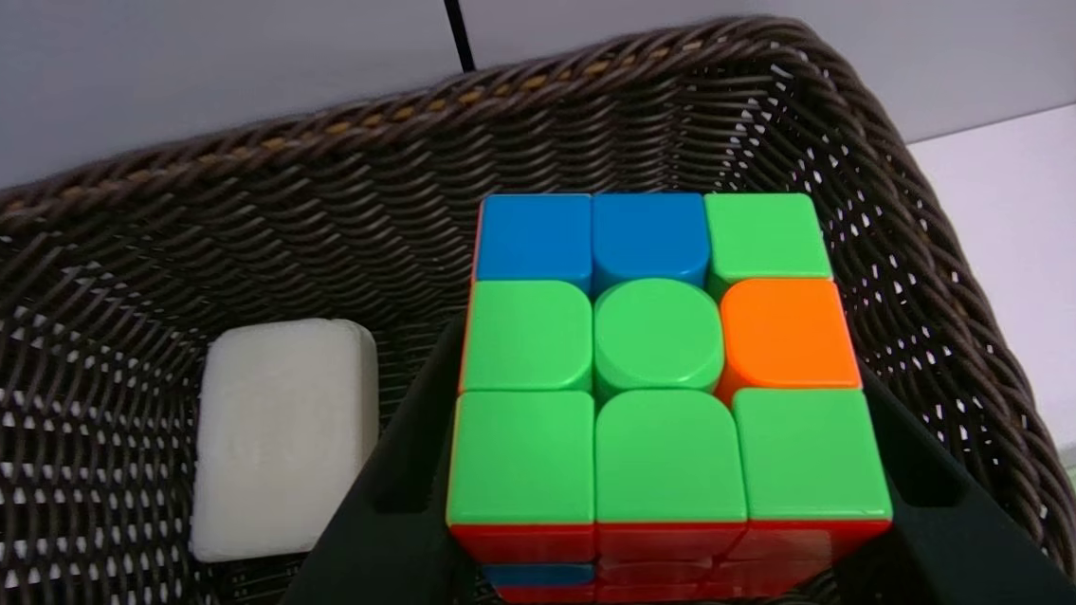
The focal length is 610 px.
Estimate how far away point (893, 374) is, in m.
0.197
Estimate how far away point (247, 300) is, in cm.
24.3
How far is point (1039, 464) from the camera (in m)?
0.159
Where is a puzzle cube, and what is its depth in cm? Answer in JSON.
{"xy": [654, 378], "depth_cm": 8.8}
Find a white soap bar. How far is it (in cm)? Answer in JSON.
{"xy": [283, 435], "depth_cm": 22.9}
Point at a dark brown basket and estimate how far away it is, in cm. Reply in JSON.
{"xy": [125, 238], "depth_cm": 20.0}
